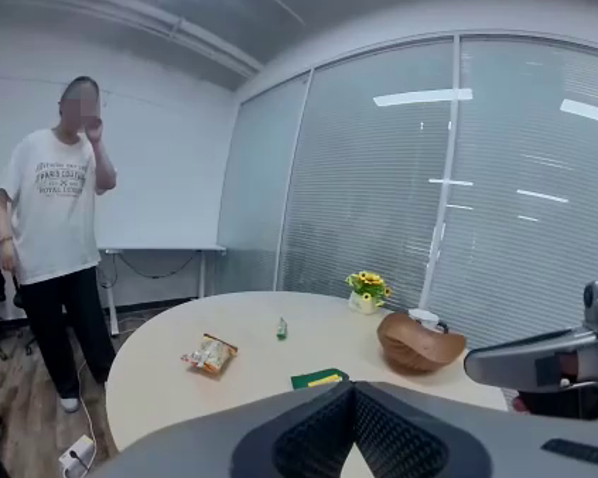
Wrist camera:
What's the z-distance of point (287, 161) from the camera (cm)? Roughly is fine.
Roughly 166 cm.
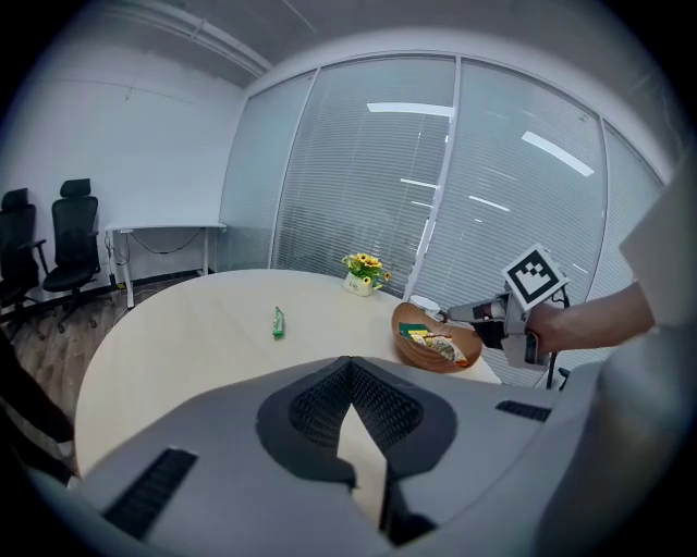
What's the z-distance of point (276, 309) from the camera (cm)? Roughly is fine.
Roughly 40 cm.
